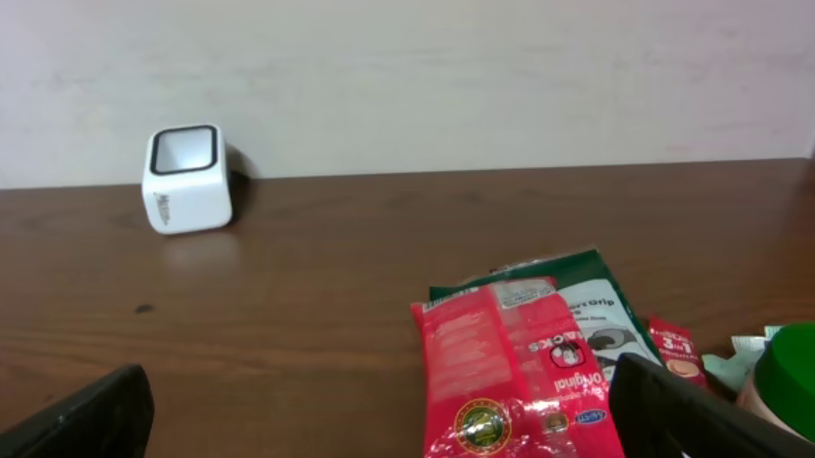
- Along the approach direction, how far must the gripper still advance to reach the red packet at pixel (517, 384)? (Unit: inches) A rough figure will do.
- 5 inches along the approach axis.
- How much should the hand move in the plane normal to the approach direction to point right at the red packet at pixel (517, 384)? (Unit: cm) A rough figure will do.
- Shift 8 centimeters right and 10 centimeters down.
